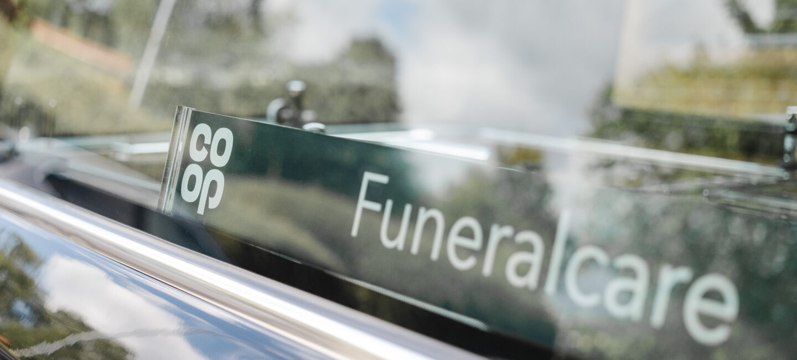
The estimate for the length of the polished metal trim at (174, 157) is 130 mm.
